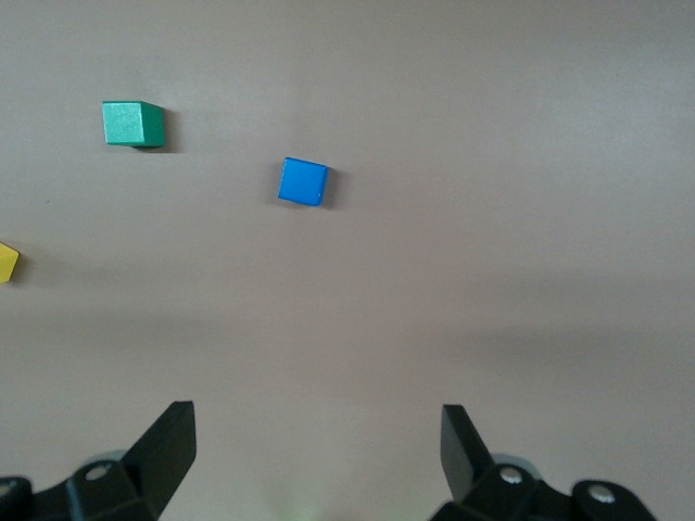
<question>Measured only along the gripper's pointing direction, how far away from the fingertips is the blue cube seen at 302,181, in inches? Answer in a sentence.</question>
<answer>The along-axis distance from the fingertips to the blue cube seen at 302,181 works out to 14.0 in.</answer>
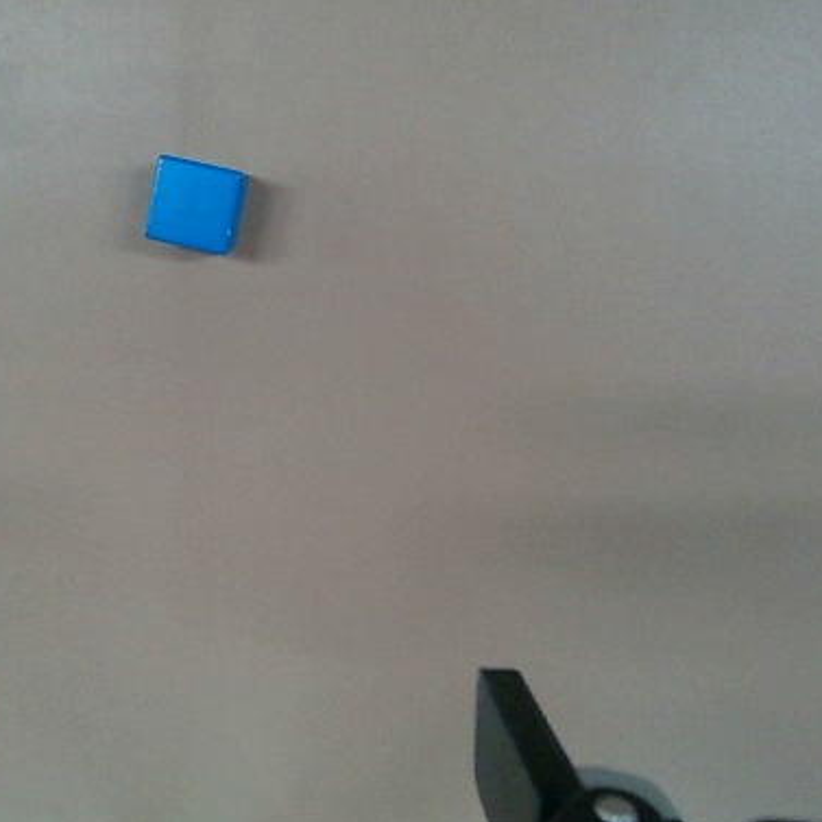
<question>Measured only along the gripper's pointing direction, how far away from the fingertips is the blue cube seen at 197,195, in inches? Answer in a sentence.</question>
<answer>The along-axis distance from the fingertips to the blue cube seen at 197,195 works out to 13.7 in.</answer>
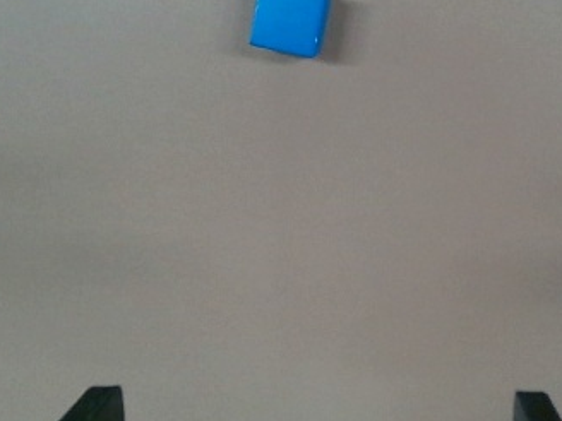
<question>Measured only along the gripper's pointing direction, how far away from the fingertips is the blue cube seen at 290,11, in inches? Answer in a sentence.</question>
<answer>The along-axis distance from the fingertips to the blue cube seen at 290,11 works out to 13.5 in.</answer>
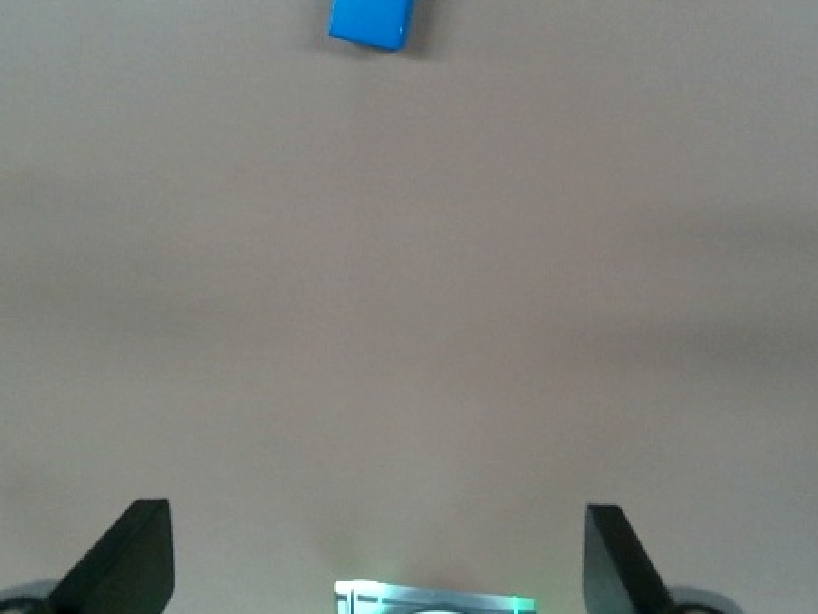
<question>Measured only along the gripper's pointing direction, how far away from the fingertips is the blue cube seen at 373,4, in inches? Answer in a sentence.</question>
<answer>The along-axis distance from the fingertips to the blue cube seen at 373,4 works out to 13.1 in.</answer>
